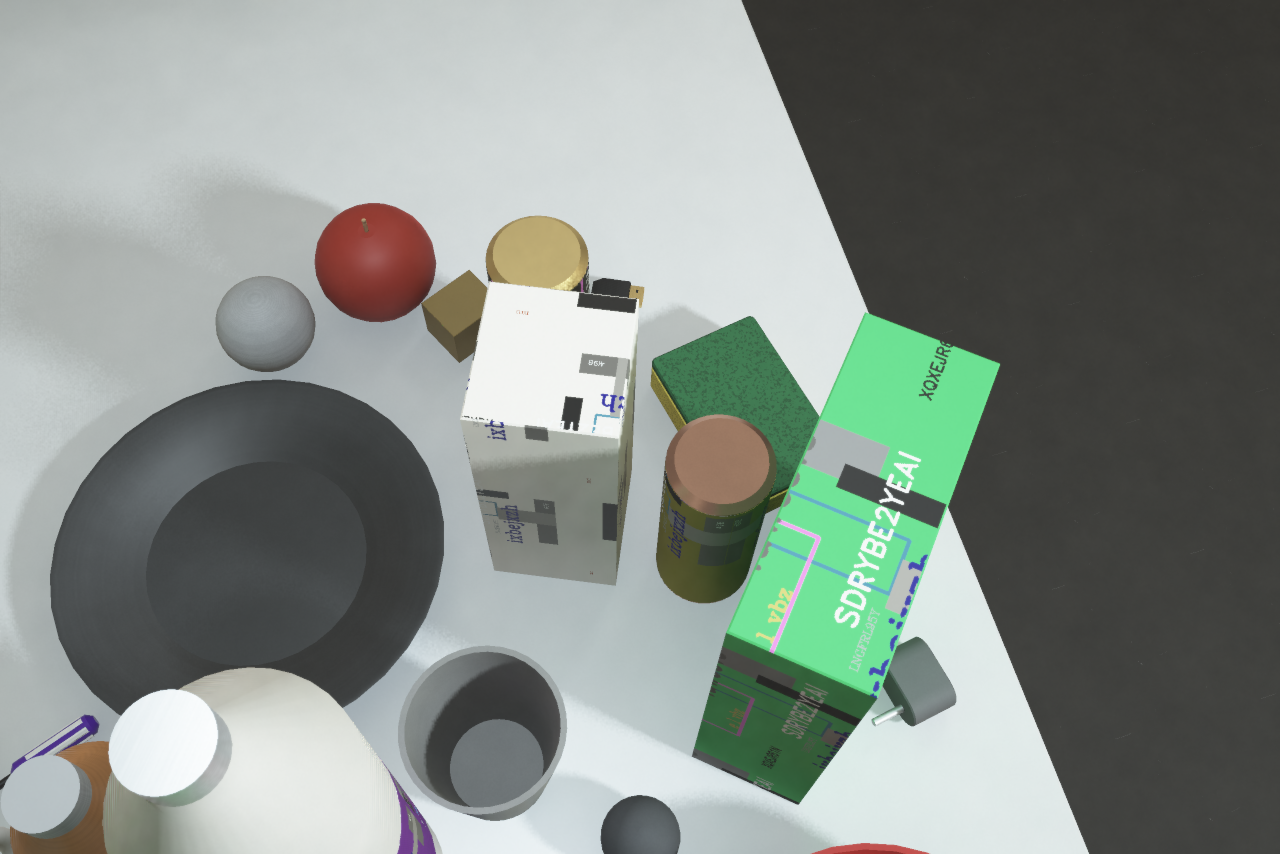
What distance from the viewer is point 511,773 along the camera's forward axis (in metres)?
0.65

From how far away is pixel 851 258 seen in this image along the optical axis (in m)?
1.63

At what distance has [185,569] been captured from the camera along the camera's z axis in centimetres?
70.0

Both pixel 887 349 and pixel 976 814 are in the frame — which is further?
pixel 976 814

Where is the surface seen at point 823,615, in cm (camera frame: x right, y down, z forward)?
(6.9, 7.1, 47.6)

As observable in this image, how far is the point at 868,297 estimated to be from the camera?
160.3cm

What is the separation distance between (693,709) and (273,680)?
0.30 m

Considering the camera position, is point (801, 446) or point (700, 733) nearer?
point (700, 733)

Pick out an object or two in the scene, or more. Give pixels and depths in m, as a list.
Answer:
- screwdriver (60, 741): 0.648 m
- ball (640, 827): 0.608 m

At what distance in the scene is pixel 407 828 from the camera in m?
0.51

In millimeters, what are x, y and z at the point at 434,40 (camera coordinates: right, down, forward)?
(-145, -272, 885)

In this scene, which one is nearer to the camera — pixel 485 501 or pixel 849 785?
pixel 485 501

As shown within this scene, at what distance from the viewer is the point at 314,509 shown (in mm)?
718

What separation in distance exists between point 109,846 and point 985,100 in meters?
1.61

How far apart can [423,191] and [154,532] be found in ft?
0.91

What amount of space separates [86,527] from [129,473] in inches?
1.49

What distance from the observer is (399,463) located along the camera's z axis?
28.28 inches

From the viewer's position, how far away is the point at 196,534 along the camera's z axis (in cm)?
70.9
